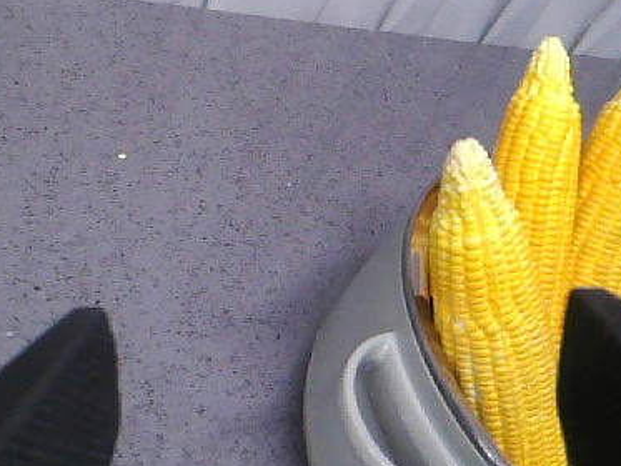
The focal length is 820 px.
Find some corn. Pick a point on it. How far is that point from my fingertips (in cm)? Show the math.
Where the fingertips would meet: at (335, 350), depth ≈ 12.0 cm
Corn: at (483, 295), depth ≈ 32.3 cm
Forward = object depth − fingertip depth = 32.3 − 12.0 = 20.3 cm
Right of the fingertips ≈ 5.8 cm
Down from the fingertips ≈ 2.9 cm
Total distance = √(forward² + right² + down²) = √(20.3² + 5.8² + 2.9²) = 21.3 cm
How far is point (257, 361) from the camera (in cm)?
45.5
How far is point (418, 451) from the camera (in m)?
0.32
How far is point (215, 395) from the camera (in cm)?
43.1
